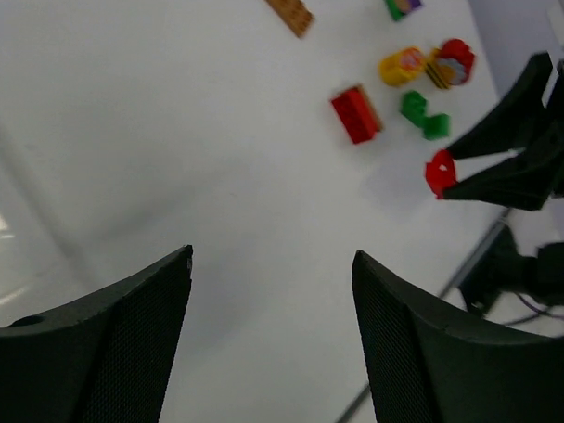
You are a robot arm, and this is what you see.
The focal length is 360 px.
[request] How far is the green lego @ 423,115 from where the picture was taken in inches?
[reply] The green lego @ 423,115 sits about 20.2 inches away.
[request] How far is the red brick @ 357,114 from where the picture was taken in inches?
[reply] The red brick @ 357,114 sits about 16.5 inches away.
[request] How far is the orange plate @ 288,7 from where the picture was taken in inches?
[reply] The orange plate @ 288,7 sits about 15.6 inches away.
